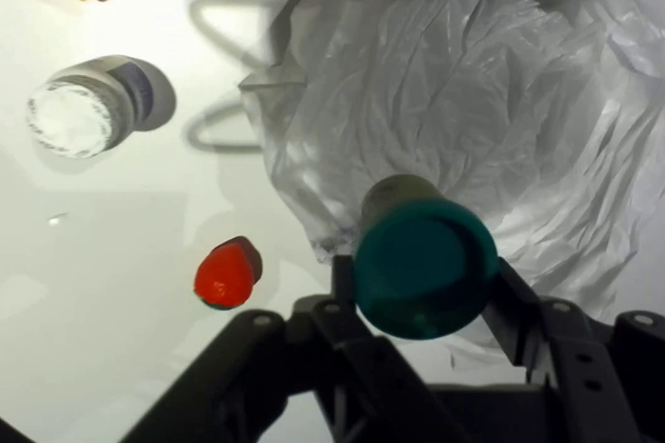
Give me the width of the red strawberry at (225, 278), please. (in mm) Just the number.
58
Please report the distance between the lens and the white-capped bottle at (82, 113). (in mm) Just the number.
226
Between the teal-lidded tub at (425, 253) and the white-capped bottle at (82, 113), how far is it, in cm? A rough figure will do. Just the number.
18
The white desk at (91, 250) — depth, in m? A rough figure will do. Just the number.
0.35
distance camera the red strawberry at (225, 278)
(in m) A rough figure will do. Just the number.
0.33
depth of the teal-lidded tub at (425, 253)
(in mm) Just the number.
159
